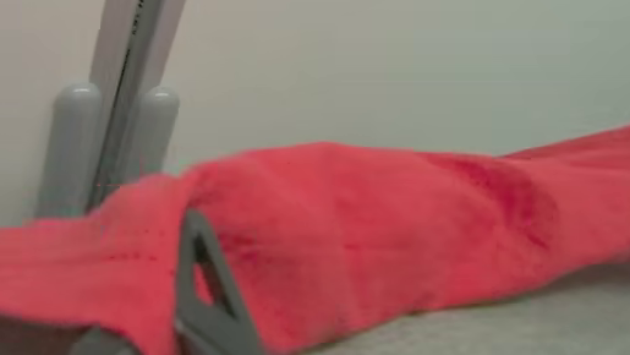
* **farther target (pixel (1,59), the grey post @ (141,22)):** the grey post @ (141,22)
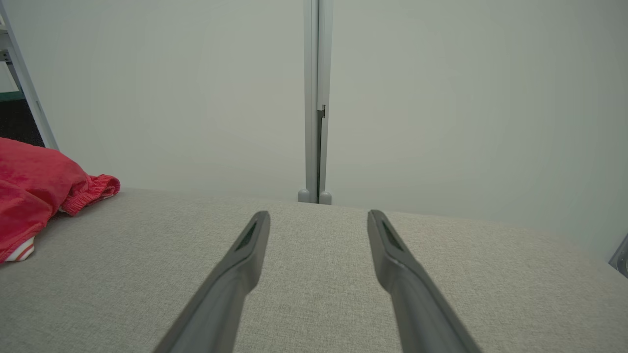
* **farther target (pixel (476,157), pixel (88,329)):** pixel (476,157)
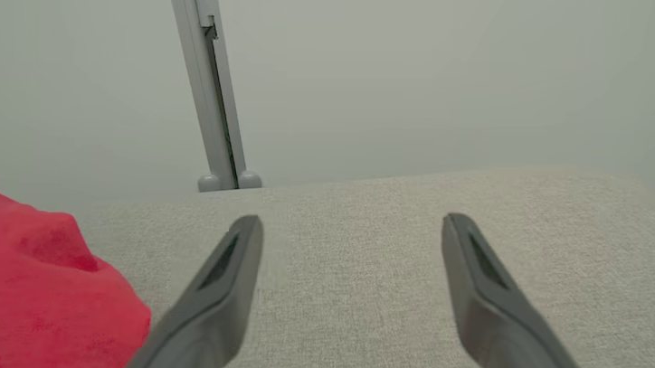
* **farther target (pixel (211,277), pixel (355,310)):** pixel (355,310)
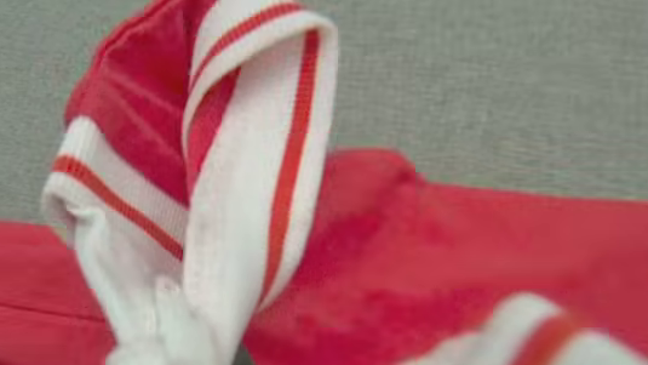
* **farther target (pixel (407,157), pixel (354,277)):** pixel (407,157)
